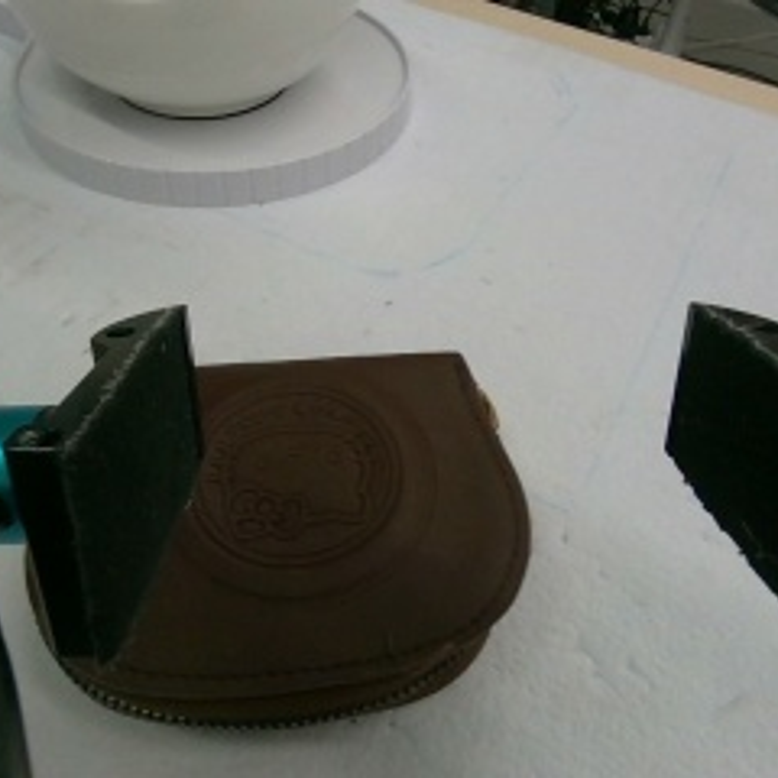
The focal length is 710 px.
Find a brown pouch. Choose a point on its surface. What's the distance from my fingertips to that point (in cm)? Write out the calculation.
Where the fingertips would meet: at (433, 429), depth ≈ 11.2 cm
Brown pouch: at (338, 581), depth ≈ 14.4 cm
Forward = object depth - fingertip depth = 14.4 - 11.2 = 3.2 cm
Right of the fingertips ≈ -1.7 cm
Down from the fingertips ≈ 3.3 cm
Total distance = √(forward² + right² + down²) = √(3.2² + (-1.7)² + 3.3²) = 4.9 cm
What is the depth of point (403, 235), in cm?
25.6
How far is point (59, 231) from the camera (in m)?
0.249
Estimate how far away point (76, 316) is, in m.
0.224
